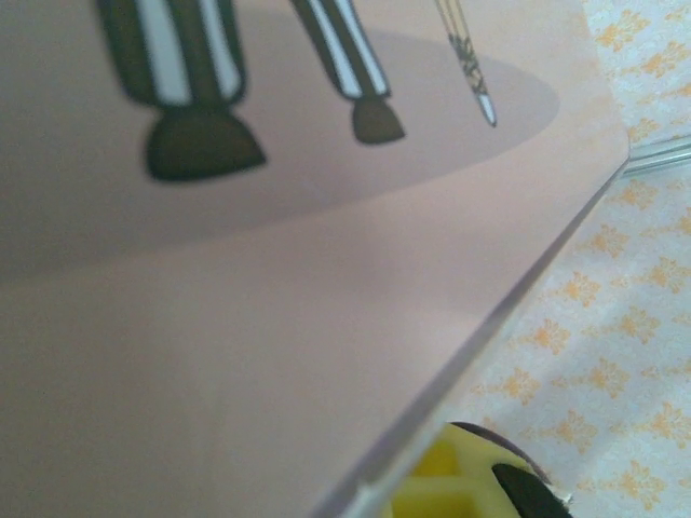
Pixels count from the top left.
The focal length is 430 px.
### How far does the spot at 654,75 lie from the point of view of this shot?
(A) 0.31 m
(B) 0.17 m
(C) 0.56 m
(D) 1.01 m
(C)

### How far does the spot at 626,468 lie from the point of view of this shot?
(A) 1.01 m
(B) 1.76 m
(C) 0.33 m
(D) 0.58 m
(D)

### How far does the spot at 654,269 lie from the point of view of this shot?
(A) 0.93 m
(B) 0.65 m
(B)

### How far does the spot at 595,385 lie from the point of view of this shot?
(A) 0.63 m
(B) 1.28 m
(A)

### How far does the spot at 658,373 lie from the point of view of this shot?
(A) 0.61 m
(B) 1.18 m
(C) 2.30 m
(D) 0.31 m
(A)

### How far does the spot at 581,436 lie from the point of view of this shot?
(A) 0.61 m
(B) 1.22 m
(A)

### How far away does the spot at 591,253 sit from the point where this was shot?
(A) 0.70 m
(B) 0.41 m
(A)

